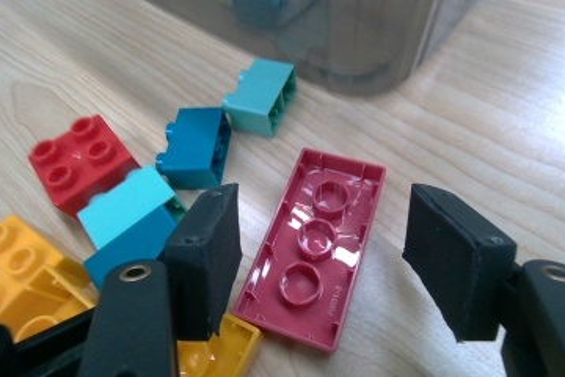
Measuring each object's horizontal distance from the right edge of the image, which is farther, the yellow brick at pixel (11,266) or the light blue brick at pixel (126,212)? The yellow brick
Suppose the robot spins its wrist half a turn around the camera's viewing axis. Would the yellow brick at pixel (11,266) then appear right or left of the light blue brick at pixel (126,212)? Right
